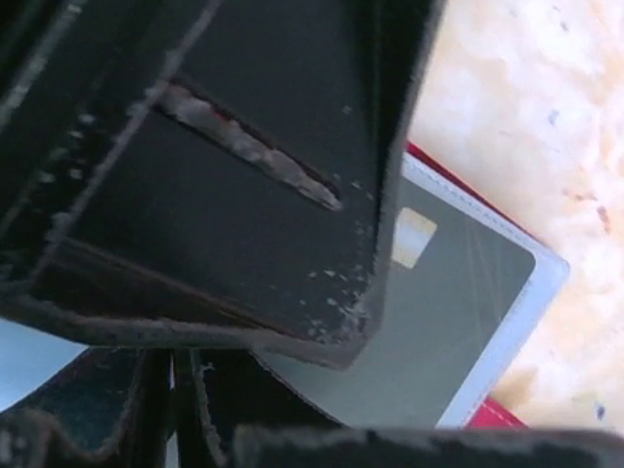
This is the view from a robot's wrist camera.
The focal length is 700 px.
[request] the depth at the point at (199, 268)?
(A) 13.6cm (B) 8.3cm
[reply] B
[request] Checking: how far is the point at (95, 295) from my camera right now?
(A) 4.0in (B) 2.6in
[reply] B
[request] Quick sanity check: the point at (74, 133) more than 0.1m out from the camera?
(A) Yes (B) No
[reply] B
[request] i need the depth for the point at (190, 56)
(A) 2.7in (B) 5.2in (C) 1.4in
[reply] A
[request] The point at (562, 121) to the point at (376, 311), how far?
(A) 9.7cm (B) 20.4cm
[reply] A
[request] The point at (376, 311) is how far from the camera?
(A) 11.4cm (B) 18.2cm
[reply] A
